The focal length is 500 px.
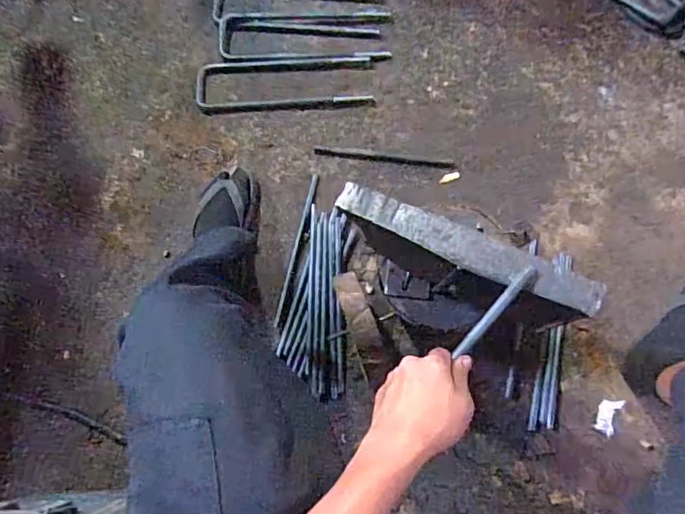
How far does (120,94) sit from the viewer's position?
104.7cm

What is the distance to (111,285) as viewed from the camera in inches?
36.47

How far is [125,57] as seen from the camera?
1082 mm

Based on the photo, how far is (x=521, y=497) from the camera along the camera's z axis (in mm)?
803

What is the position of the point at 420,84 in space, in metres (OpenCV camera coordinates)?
(0.164, -0.361, 1.042)

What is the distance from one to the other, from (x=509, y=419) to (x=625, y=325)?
0.883ft

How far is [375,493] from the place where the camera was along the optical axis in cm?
37.6

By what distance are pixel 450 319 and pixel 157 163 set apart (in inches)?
25.89

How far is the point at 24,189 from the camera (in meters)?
0.95

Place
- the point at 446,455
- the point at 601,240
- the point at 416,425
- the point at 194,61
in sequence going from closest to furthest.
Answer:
the point at 416,425 < the point at 446,455 < the point at 601,240 < the point at 194,61

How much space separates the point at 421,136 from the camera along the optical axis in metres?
1.00

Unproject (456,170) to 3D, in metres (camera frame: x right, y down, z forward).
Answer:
(0.224, -0.169, 0.975)

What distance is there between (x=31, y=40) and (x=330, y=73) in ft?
2.17

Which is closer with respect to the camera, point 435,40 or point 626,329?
point 626,329

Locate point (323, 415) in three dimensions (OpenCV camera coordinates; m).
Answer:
(-0.032, 0.264, 0.830)

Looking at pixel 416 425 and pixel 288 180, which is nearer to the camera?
pixel 416 425

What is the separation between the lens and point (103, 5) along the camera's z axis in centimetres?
112.2

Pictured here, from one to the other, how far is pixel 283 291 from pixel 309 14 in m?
0.64

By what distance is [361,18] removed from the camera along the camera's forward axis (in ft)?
3.61

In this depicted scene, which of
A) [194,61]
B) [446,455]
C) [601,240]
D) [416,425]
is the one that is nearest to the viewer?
[416,425]

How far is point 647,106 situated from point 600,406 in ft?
1.99

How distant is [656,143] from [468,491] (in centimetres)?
75.2

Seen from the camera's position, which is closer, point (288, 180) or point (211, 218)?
point (211, 218)
